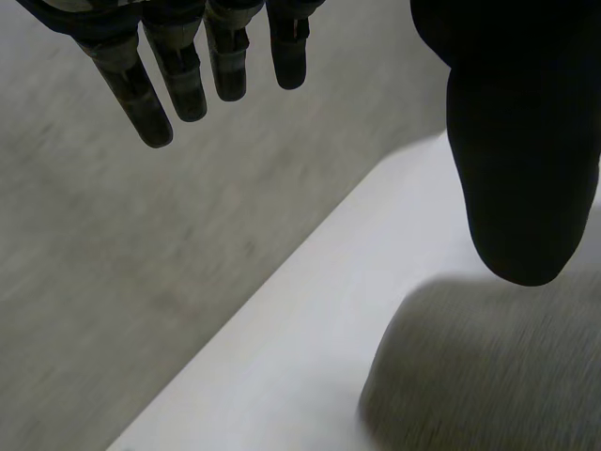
Point [199, 130] has a depth from the camera of sixty-eight centimetres.
From the viewpoint of this photo, point [287, 238] is seventy-six centimetres away.
Looking through the camera, point [177, 282] is about sixty-four centimetres away.
The camera sees point [457, 328] at a depth of thirty-one centimetres.
In this image, the depth of point [63, 287] is roughly fifty-four centimetres.
The estimated distance from point [468, 287] to point [310, 404] is eighteen centimetres.
From the viewpoint of this photo, point [310, 404] is thirty-five centimetres away.
Point [468, 287] lies at roughly thirty-four centimetres from the camera.
